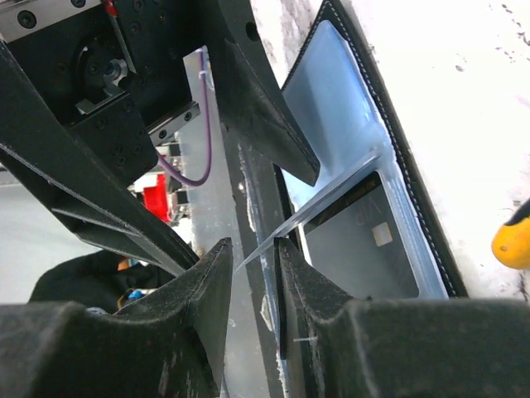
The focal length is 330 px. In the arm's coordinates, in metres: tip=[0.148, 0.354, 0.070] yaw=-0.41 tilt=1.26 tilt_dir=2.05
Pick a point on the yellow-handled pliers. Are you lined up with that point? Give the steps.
Yellow-handled pliers: at (510, 245)
Spot straight below the gripper: (254, 244)
Offset right in the picture: about 0.083 m
Offset up in the picture: about 0.021 m
Picture right, in the arm's axes = (cos(yaw), sin(yaw)) = (cos(-0.41), sin(-0.41)) = (0.917, -0.399)
Picture up, in the arm's axes = (-sin(yaw), cos(yaw)) = (0.399, 0.917)
Move = offset right * picture right + offset up * picture up = 0.083 * (0.917, -0.399) + 0.021 * (0.399, 0.917) = (0.084, -0.014) m
Goal = tip + move = (0.148, 0.354) + (0.084, -0.014) = (0.232, 0.340) m
Length of the move = sqrt(0.084^2 + (-0.014)^2) = 0.085 m
Lined up (within 0.02 m)? 0.085 >= 0.02, so no
